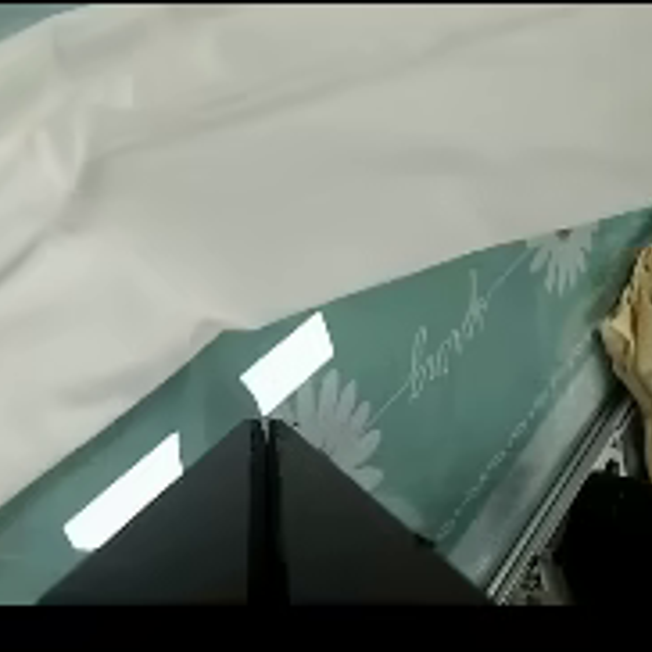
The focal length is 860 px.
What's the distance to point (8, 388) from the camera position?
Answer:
I'd say 30.9 cm.
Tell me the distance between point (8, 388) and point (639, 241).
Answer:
Estimated: 60.0 cm.
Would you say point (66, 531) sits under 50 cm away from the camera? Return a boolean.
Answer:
true
